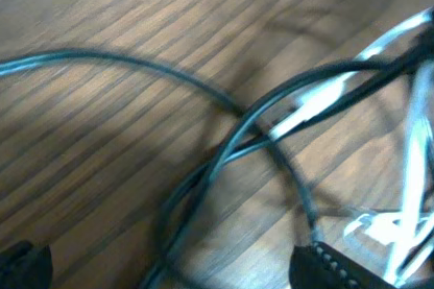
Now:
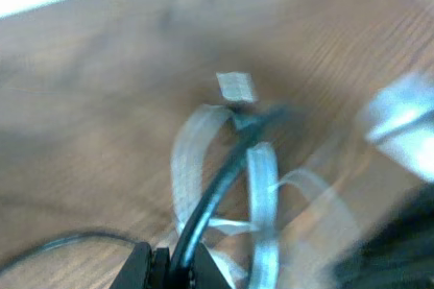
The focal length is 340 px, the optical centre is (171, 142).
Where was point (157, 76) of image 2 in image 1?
out of view
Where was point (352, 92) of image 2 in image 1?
out of view
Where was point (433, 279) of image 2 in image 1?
moved
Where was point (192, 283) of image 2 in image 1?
on the gripper
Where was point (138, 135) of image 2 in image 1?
out of view
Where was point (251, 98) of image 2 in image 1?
out of view
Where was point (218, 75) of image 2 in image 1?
out of view
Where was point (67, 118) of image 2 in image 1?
out of view
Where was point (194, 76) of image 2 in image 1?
out of view
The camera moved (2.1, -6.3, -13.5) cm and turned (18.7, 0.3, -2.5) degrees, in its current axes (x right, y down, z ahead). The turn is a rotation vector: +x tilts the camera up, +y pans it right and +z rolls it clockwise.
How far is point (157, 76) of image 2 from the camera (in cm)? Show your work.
In image 1: out of view, so can't triangulate
Depth by eye ≈ 35.0 cm
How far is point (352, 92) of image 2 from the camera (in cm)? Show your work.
In image 1: out of view, so can't triangulate
Depth by eye ≈ 44.3 cm
